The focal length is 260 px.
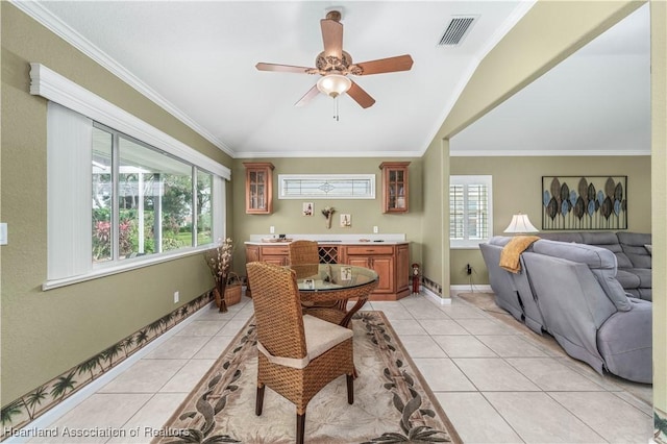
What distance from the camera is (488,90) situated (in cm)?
270

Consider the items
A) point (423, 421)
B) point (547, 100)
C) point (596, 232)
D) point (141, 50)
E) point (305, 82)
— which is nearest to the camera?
point (423, 421)

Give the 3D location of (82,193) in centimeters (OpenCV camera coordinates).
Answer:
(-183, -21, 187)

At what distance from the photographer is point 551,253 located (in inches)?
95.1

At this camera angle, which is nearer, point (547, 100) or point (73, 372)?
point (73, 372)

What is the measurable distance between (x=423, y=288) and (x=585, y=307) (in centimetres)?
256

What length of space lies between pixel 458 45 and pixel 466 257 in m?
3.40

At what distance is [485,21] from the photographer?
233 centimetres

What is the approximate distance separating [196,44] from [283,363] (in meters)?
2.64

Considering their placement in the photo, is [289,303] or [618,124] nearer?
[289,303]

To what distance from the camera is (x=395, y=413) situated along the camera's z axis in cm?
166

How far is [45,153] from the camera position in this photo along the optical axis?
163cm

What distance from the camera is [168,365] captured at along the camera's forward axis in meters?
2.22

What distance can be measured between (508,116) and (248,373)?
4755mm

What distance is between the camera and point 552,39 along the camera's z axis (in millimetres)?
1915

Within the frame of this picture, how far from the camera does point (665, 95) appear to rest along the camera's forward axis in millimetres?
1295

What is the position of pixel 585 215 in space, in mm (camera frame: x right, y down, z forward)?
(4512, -121, 4598)

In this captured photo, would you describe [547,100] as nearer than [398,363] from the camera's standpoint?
No

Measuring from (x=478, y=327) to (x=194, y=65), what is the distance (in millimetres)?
4112

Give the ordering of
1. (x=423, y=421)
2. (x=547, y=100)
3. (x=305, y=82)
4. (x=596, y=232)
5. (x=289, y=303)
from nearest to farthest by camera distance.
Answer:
(x=289, y=303) → (x=423, y=421) → (x=305, y=82) → (x=547, y=100) → (x=596, y=232)

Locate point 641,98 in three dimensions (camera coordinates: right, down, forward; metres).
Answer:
(4.20, -1.68, 3.49)

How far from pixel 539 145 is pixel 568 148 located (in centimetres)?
59

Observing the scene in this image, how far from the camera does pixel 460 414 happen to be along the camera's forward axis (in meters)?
1.65
